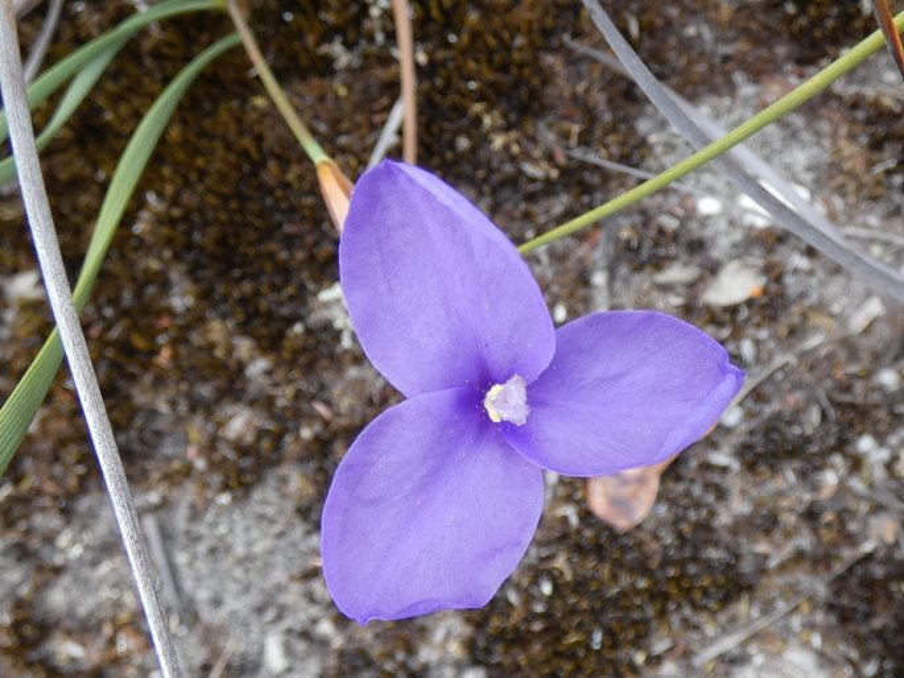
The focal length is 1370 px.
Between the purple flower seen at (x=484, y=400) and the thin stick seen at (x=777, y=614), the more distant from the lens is the thin stick.
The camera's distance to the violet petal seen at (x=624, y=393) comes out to 13.6 cm.
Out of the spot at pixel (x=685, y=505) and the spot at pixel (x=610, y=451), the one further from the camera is the spot at pixel (x=685, y=505).
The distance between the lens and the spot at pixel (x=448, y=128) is 18.6 cm.
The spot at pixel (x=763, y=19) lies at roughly 18.6 cm from the camera.
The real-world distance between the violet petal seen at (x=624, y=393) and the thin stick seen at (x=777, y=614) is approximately 7.1 cm.
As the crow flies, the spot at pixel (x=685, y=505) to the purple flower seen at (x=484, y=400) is 5.9 cm.
